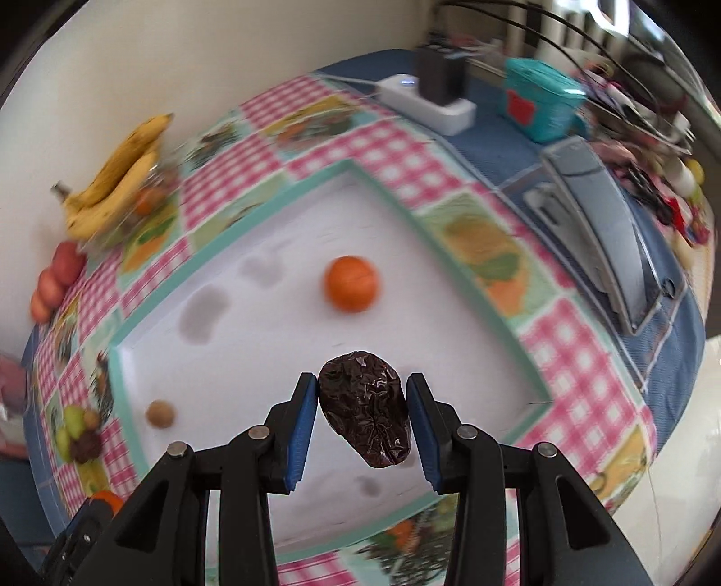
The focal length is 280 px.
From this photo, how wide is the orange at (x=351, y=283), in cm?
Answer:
Around 3.4 cm across.
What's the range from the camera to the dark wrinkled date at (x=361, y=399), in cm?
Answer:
That's 10.2 cm.
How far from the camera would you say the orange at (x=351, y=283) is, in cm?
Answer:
16.2 cm or so.
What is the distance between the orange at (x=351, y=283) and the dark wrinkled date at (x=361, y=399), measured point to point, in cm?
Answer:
Around 7.8 cm.
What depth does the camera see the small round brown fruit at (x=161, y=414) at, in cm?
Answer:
Estimated at 16.6 cm.
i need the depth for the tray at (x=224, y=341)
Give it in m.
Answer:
Depth: 0.194 m.
